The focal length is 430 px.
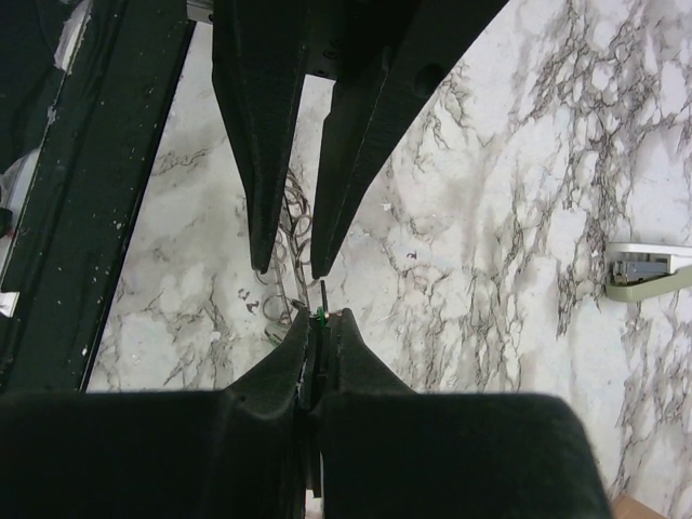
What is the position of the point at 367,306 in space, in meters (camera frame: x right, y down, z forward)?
(0.014, 0.035, 0.342)

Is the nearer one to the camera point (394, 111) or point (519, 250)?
point (394, 111)

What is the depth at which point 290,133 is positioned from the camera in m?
0.119

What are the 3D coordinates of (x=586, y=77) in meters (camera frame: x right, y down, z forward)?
(0.230, -0.180, 0.406)

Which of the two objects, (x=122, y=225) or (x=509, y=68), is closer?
(x=122, y=225)

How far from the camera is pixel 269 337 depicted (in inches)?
12.60

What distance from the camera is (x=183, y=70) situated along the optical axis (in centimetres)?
30.0

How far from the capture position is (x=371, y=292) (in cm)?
34.3

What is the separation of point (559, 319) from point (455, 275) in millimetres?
121

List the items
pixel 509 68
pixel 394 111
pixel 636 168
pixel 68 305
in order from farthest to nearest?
pixel 636 168 > pixel 509 68 > pixel 68 305 > pixel 394 111

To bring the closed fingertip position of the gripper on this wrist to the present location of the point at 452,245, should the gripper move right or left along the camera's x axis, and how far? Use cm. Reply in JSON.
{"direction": "right", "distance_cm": 9.4}

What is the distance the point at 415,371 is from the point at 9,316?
0.294 m

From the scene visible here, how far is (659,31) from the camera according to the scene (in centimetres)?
43.3

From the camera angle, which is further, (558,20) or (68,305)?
(558,20)

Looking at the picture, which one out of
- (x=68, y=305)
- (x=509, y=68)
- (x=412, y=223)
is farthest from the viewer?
(x=509, y=68)

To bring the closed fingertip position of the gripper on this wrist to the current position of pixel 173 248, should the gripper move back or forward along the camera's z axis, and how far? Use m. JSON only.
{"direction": "forward", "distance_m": 0.150}

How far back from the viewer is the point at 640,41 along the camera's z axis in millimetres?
426

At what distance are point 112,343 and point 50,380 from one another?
1.74 inches

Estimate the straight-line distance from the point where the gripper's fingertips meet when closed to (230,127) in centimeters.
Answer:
7.9

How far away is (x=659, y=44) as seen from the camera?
43.3 cm

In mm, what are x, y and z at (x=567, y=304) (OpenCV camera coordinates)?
(208, 40, 402)

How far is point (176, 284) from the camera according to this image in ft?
0.986

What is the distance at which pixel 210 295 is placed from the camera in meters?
0.307

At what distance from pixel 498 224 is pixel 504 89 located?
0.122 metres

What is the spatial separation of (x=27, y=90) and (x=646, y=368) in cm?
58.3

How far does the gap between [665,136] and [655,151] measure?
0.85 inches

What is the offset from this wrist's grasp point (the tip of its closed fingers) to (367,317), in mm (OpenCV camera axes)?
(20, 25, 194)
